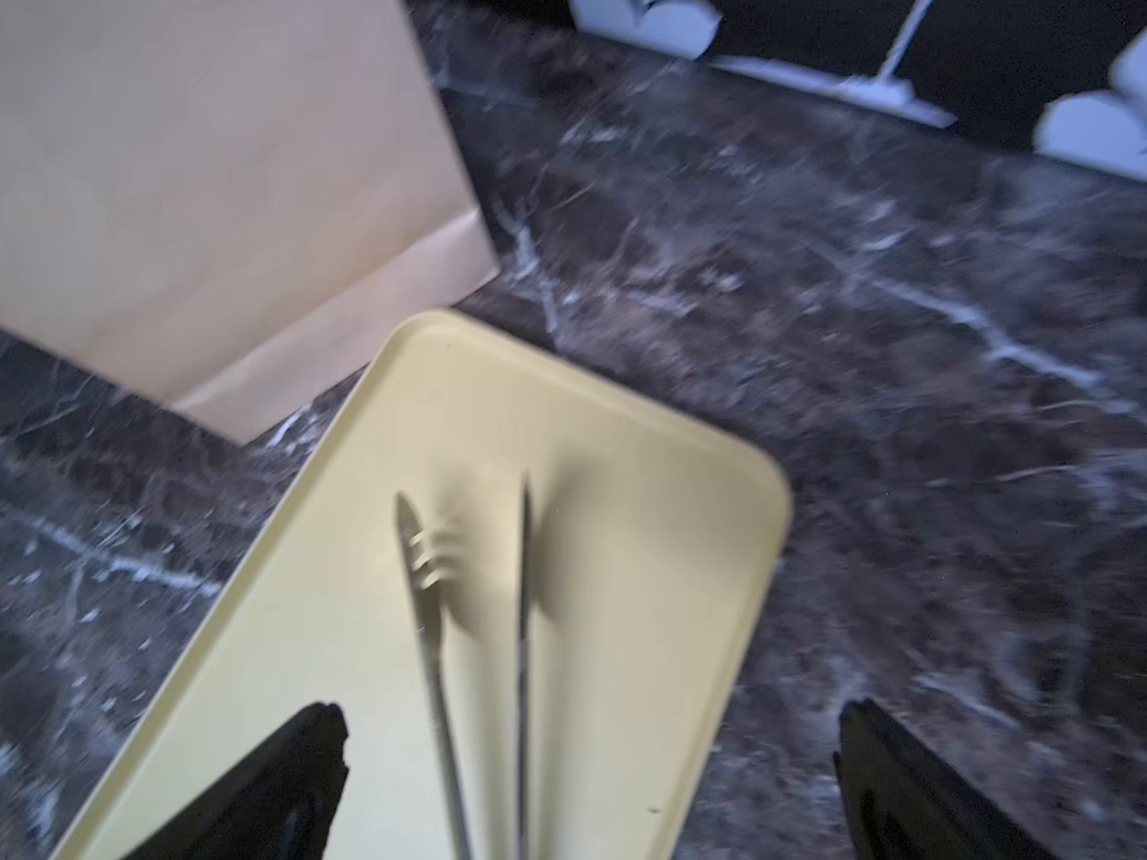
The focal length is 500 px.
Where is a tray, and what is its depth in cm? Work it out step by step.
Pixel: (661, 503)
Opposite edges: (231, 581), (693, 789)
Apparent size = √((693 − 231)² + (789 − 581)²) = 507 px
Actual size ≈ 27.4 cm
Depth = focal length × actual size / apparent size = 500 × 27.4 / 507 = 27.0 cm
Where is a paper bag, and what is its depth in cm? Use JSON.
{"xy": [171, 177], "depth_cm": 20.4}
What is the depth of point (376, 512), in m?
0.302
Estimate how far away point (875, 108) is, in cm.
38.0
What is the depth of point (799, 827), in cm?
24.1
